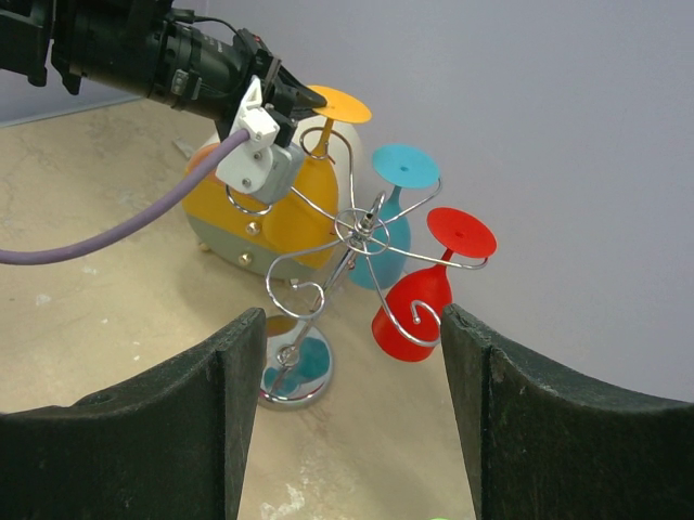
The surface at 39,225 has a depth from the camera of 63 centimeters.
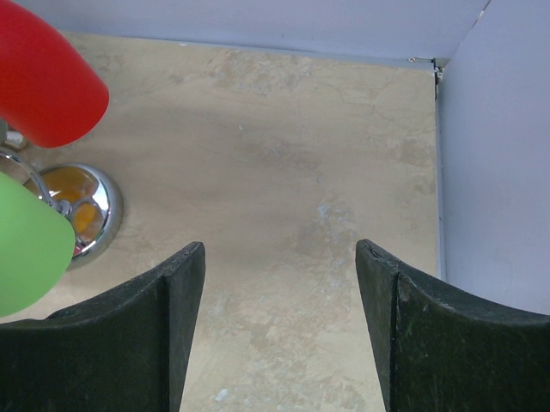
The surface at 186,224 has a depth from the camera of 45 centimeters.
